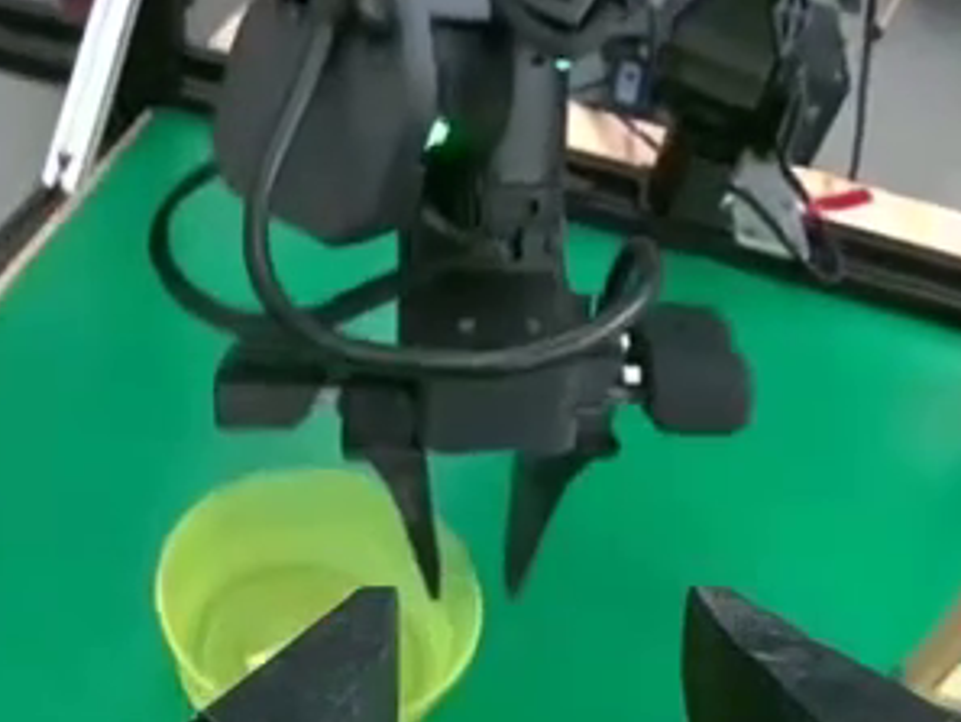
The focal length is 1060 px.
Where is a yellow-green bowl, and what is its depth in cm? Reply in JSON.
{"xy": [289, 539], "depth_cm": 44.0}
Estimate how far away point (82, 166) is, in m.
0.657
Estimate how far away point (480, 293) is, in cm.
32.7
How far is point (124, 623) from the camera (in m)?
0.431
